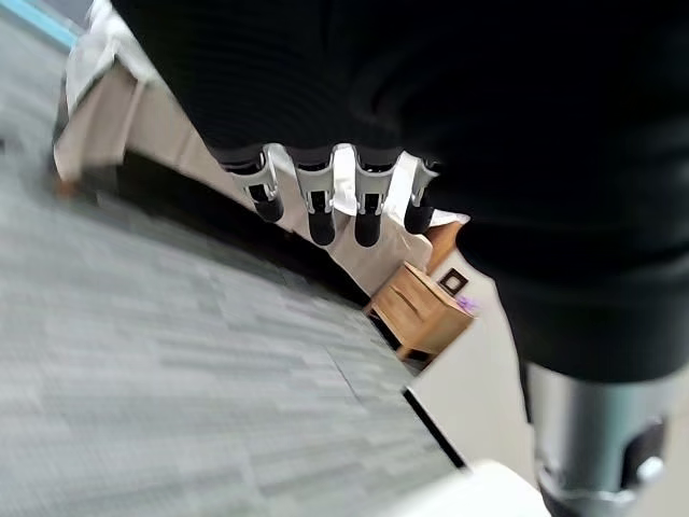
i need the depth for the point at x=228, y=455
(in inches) 26.3 inches
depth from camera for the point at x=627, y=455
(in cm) 5.8 centimeters
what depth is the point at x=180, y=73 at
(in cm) 6.4 centimeters
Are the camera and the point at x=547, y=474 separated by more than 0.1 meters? No
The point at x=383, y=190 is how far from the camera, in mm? 159 millimeters
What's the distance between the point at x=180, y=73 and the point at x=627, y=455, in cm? 10.7 centimeters
